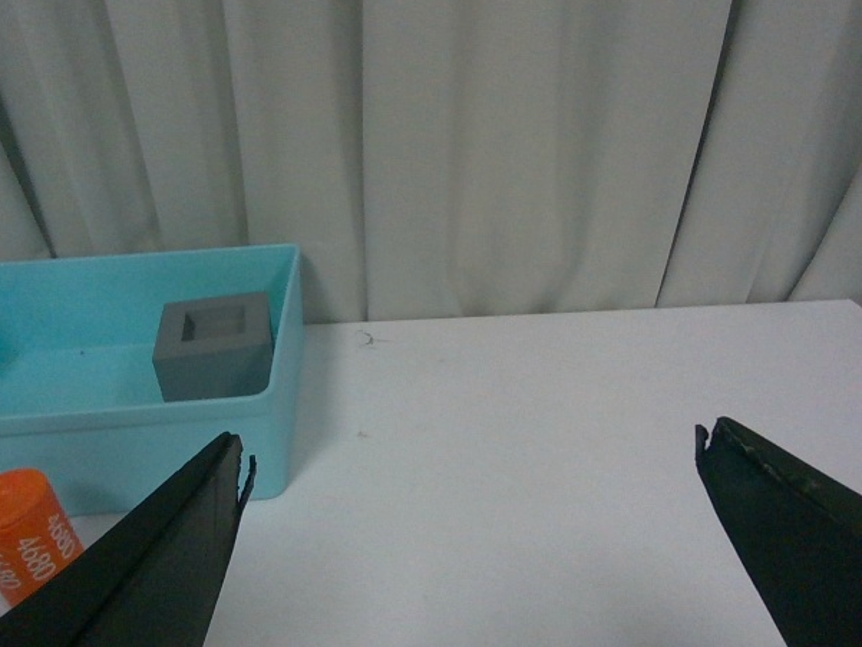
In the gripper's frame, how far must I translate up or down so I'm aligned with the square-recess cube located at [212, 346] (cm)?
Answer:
17.4 cm down
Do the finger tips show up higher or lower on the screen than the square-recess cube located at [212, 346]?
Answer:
lower
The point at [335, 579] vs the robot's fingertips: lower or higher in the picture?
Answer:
lower
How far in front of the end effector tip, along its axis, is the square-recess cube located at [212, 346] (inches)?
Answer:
roughly 11.4 in
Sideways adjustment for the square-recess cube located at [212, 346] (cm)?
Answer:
15.6 cm left
